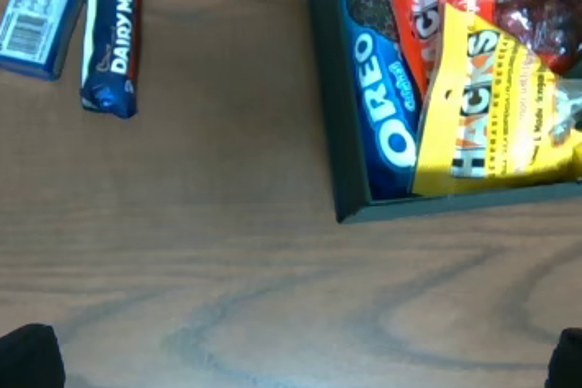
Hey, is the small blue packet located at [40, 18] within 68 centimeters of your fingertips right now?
yes

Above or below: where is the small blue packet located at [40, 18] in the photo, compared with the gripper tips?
above

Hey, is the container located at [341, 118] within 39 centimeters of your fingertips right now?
yes

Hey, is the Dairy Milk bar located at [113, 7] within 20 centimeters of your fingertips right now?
no

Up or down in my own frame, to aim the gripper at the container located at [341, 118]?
down

